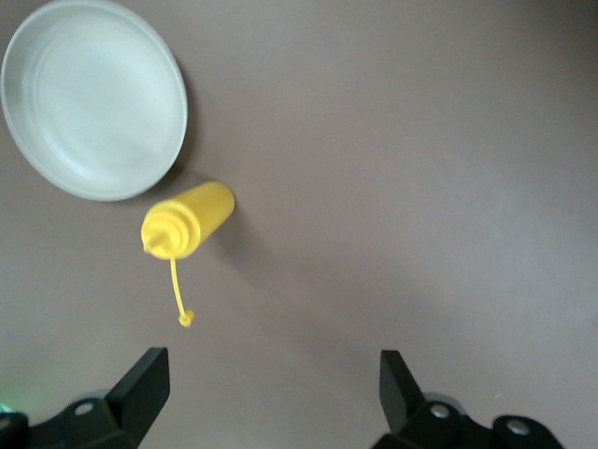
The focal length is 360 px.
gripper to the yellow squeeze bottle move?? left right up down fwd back I'd say 8.1 centimetres left, 4.8 centimetres up and 11.5 centimetres forward.
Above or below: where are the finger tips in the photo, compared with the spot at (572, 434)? In the photo, the finger tips are above the spot at (572, 434).
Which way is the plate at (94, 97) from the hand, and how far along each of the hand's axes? 21.5 centimetres left, 17.3 centimetres up and 25.6 centimetres forward from the fingertips.
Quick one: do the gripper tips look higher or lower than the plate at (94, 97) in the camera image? In the camera image, the gripper tips appear lower than the plate at (94, 97).
